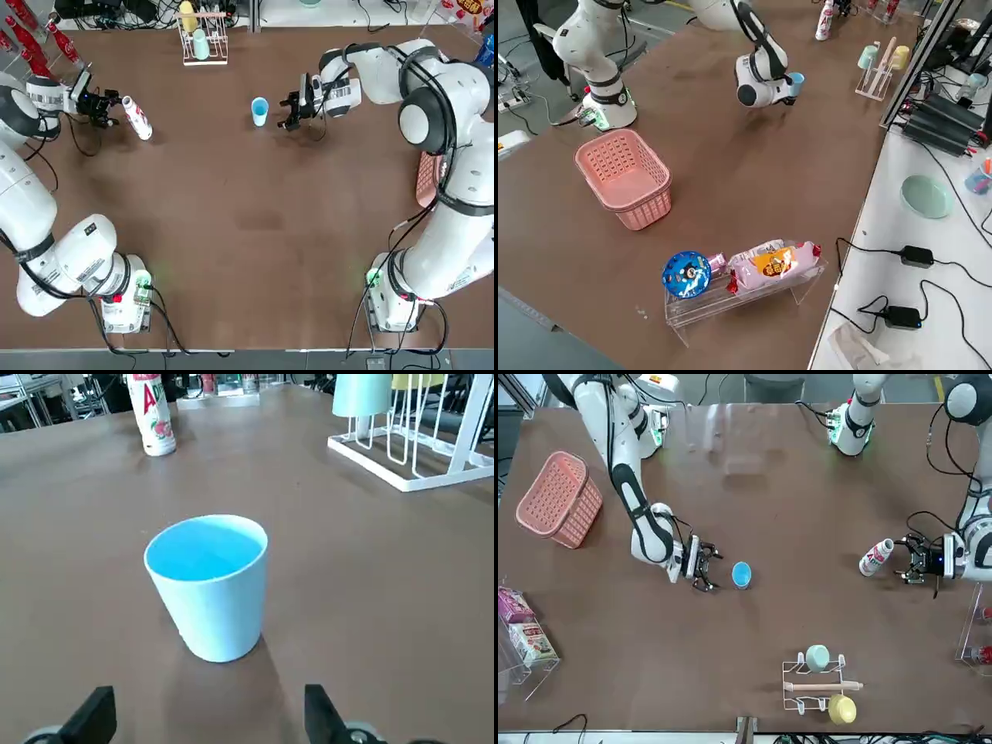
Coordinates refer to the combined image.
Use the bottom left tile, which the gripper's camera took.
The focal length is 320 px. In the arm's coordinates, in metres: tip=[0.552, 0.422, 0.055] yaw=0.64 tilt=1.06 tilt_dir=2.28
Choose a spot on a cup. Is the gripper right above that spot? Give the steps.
Cup: at (209, 586)
Spot straight below the gripper: (226, 740)
Gap right in the image: about 0.000 m
Gap up in the image: about 0.046 m
Image right, in the arm's axes = (cos(yaw), sin(yaw)) = (cos(0.64), sin(0.64)) = (0.802, 0.597)
Image up, in the arm's axes = (-sin(yaw), cos(yaw)) = (-0.597, 0.802)
Move = gap right * image right + gap up * image up = 0.000 * (0.802, 0.597) + 0.046 * (-0.597, 0.802) = (-0.027, 0.037) m
Target = tip + move = (0.552, 0.422) + (-0.027, 0.037) = (0.525, 0.459) m
Length of the move = sqrt((-0.027)^2 + 0.037^2) = 0.046 m
Lined up (within 0.02 m)? 0.046 >= 0.02, so no
